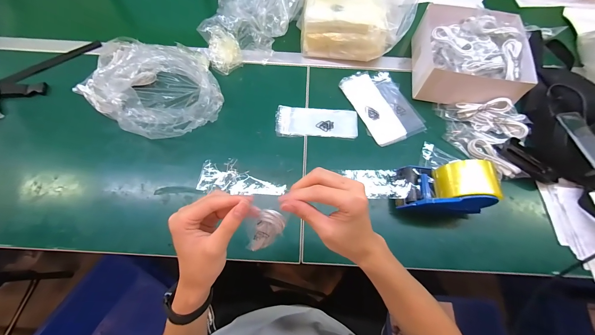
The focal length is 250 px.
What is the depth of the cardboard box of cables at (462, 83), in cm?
56.2
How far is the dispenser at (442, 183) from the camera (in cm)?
43.7
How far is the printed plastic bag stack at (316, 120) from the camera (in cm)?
54.4
